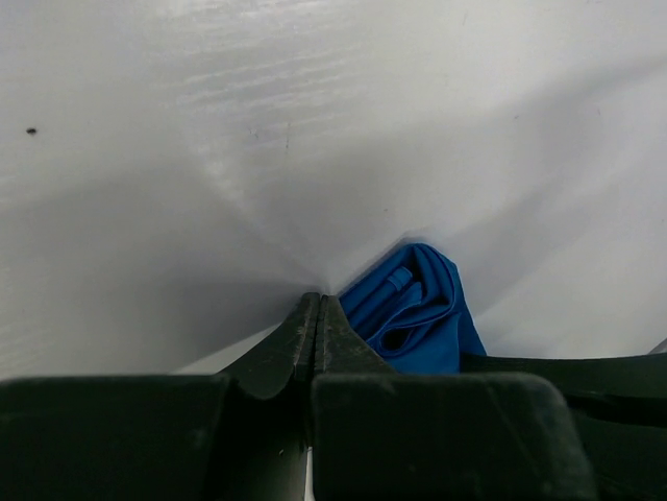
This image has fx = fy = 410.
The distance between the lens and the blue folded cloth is 16.1 cm.
